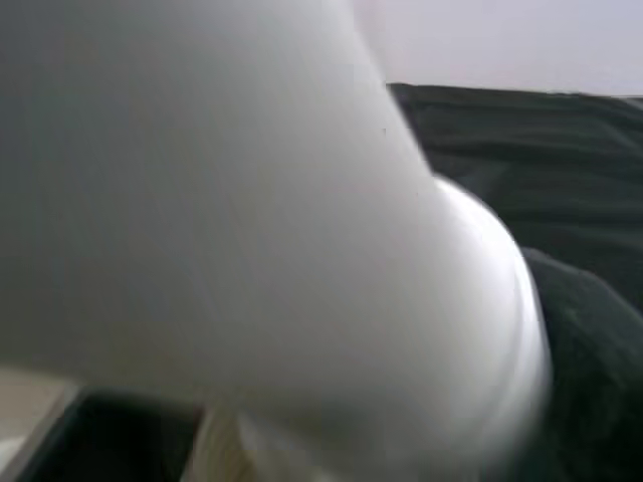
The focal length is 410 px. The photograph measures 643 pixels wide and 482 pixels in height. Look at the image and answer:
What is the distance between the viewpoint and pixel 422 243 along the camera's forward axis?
5.0 centimetres

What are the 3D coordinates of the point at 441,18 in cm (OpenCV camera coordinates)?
(13.6, -25.0, 46.1)

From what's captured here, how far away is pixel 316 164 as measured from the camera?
4.5cm

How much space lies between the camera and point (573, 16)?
0.444 meters

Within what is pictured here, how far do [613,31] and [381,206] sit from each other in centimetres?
55.4

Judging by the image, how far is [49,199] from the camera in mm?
42

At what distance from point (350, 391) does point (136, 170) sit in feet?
0.119

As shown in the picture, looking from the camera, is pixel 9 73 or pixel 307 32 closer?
pixel 9 73

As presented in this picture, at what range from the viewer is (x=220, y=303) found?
1.73 inches

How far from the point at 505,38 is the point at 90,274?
534mm

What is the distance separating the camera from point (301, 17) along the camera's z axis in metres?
0.062

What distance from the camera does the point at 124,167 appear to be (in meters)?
0.042

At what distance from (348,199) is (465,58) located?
0.508m

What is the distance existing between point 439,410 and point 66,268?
0.164 feet

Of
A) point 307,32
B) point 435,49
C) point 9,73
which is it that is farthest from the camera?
point 435,49

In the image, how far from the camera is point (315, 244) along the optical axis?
46 millimetres

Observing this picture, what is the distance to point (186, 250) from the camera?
0.042 m

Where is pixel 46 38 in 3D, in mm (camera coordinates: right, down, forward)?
(-27, -20, 40)

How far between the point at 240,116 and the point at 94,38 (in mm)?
16

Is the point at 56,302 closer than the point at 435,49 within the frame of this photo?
Yes

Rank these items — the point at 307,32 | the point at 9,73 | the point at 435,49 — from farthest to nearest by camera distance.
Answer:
the point at 435,49 → the point at 307,32 → the point at 9,73

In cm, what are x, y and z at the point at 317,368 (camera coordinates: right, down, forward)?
(-0.1, 1.6, 4.9)

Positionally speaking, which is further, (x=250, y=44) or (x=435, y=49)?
(x=435, y=49)
